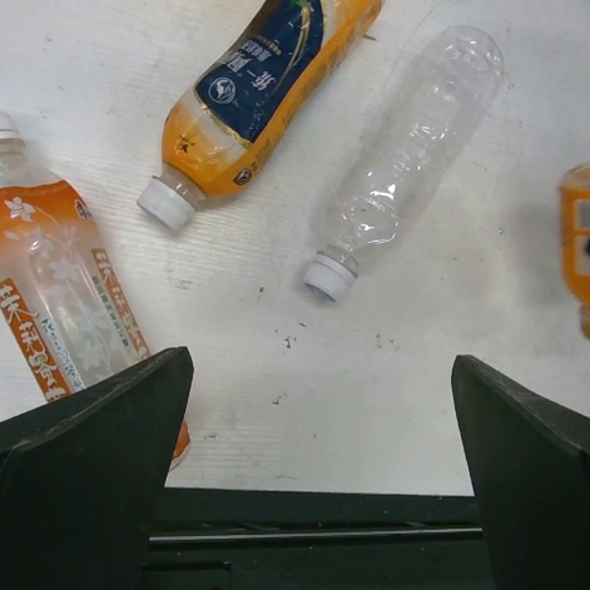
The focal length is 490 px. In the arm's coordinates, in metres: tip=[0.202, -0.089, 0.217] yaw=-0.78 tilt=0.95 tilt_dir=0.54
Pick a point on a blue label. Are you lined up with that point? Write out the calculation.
Blue label: at (266, 94)
Spot straight below the gripper: (236, 336)
Offset right in the picture ≈ 0.007 m
Offset up in the picture ≈ 0.145 m
Picture right, in the arm's axes = (cos(yaw), sin(yaw)) = (cos(-0.78), sin(-0.78)) = (0.711, -0.703)
Picture up, in the arm's axes = (-sin(yaw), cos(yaw)) = (0.703, 0.711)
Move = offset right · picture right + offset up · picture up = 0.007 · (0.711, -0.703) + 0.145 · (0.703, 0.711) = (0.107, 0.098) m
Goal = tip + move = (0.202, -0.089) + (0.107, 0.098) = (0.309, 0.009) m
Distance to move = √(0.107² + 0.098²) = 0.145 m
Lined up (within 0.02 m)? 0.145 ≥ 0.02, so no
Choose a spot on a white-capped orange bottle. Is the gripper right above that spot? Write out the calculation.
White-capped orange bottle: at (51, 302)
Spot straight below the gripper: (236, 336)
Offset right in the picture ≈ -0.103 m
Offset up in the picture ≈ 0.019 m
Picture right, in the arm's axes = (cos(yaw), sin(yaw)) = (cos(-0.78), sin(-0.78)) = (0.711, -0.703)
Picture up, in the arm's axes = (-sin(yaw), cos(yaw)) = (0.703, 0.711)
Move = offset right · picture right + offset up · picture up = -0.103 · (0.711, -0.703) + 0.019 · (0.703, 0.711) = (-0.060, 0.086) m
Goal = tip + move = (0.202, -0.089) + (-0.060, 0.086) = (0.142, -0.003) m
Distance to move = √((-0.060)² + 0.086²) = 0.105 m
Lined up (within 0.02 m)? 0.105 ≥ 0.02, so no
